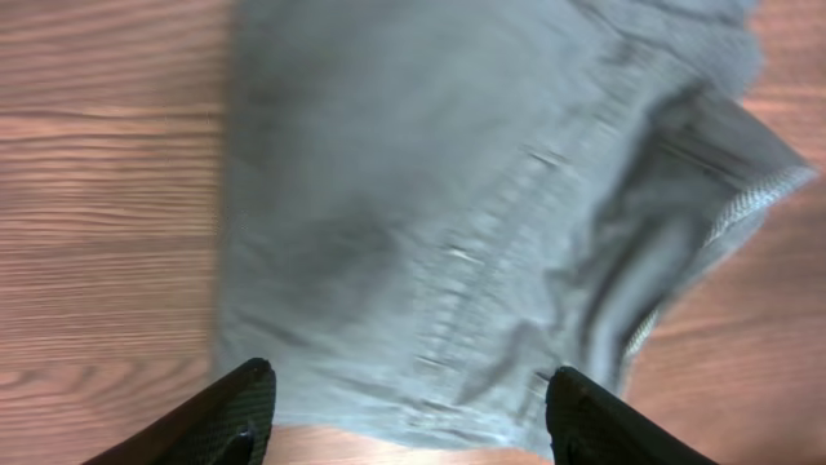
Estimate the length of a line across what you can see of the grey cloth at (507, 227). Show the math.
Physical size: about 33.6 cm
Endpoints: (223, 227), (756, 227)
Size in the image = 756 - 223 = 533 px
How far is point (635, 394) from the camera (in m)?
0.341
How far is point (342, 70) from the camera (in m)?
0.205
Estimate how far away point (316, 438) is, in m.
0.329
